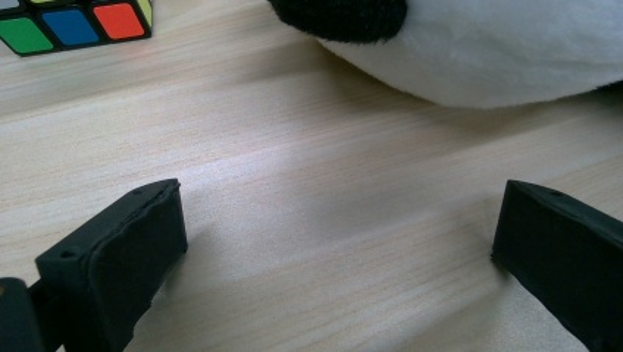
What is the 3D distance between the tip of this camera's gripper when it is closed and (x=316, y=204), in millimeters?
13

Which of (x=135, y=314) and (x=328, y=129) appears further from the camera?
(x=328, y=129)

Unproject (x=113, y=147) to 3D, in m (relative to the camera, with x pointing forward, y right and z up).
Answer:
(0.113, -0.071, 0.010)

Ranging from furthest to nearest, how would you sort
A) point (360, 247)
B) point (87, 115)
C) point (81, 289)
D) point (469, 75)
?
point (87, 115) > point (360, 247) > point (469, 75) > point (81, 289)

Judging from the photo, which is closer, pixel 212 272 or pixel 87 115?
pixel 212 272

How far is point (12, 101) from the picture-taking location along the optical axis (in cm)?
12.3

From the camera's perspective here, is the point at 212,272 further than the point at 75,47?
No

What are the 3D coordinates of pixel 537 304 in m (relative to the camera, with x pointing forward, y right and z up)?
(0.090, 0.064, -0.037)

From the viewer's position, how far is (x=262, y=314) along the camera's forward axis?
88 mm

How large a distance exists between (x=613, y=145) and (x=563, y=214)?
0.254 feet

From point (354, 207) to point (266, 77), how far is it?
0.213ft

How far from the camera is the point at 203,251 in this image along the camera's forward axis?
9.6 centimetres

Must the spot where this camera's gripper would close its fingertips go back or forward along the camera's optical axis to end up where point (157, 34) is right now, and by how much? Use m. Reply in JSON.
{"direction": "forward", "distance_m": 0.027}

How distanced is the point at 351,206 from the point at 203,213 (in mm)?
48

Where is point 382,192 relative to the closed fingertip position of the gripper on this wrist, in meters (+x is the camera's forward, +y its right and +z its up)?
(-0.008, 0.014, 0.002)

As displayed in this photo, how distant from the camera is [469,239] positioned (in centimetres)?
9.8

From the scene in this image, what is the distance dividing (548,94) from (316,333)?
85mm

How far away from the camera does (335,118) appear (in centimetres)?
11.9

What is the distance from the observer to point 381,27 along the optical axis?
0.07 meters

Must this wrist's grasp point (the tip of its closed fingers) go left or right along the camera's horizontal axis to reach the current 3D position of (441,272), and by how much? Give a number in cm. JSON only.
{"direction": "right", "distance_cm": 2.9}

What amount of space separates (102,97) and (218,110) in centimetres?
4.7

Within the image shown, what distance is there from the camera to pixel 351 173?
10.9 cm

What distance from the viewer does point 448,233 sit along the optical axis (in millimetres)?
99

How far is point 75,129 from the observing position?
0.12 metres

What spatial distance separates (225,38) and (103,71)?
2.03 inches

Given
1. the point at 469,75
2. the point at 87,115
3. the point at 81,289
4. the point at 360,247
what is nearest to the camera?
the point at 81,289

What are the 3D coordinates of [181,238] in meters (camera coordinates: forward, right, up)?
(0.086, -0.035, -0.017)
